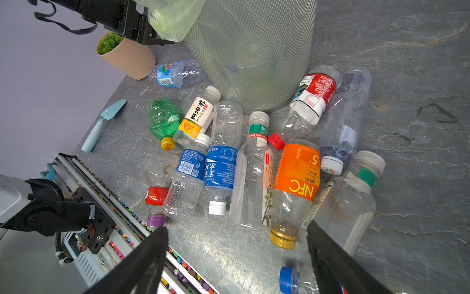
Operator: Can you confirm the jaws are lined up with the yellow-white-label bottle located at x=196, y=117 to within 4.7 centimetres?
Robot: nope
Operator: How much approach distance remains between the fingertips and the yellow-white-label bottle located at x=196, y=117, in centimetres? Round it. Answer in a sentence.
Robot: The forward distance from the fingertips along the approach axis to the yellow-white-label bottle located at x=196, y=117 is 30 centimetres.
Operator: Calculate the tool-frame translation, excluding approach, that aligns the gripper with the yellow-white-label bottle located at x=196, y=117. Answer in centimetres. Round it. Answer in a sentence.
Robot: To center the yellow-white-label bottle located at x=196, y=117 on the tool axis, the gripper moves 9 centimetres to the left and 3 centimetres down.
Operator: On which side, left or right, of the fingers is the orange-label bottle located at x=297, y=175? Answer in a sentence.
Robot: To bring the tool in line with the orange-label bottle located at x=297, y=175, nudge it right.
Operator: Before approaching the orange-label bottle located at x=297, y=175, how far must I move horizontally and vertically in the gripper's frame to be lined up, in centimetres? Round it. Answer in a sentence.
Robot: In the gripper's own frame, pointing the fingers straight at the orange-label bottle located at x=297, y=175 calls for a shift of 10 centimetres to the right and 7 centimetres down.
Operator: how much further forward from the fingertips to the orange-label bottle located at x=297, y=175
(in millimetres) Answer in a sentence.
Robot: The approach depth from the fingertips to the orange-label bottle located at x=297, y=175 is about 146 millimetres.
